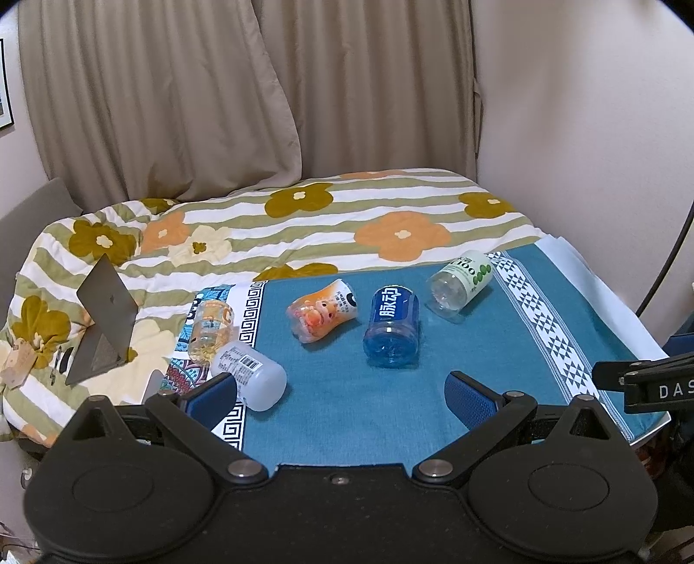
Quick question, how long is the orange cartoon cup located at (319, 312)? 9.0 centimeters end to end.
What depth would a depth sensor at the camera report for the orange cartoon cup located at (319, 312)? About 40.2 centimeters from the camera.
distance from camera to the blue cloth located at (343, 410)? About 35.1 centimeters.
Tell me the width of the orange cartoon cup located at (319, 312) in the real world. 5.2 centimeters wide.
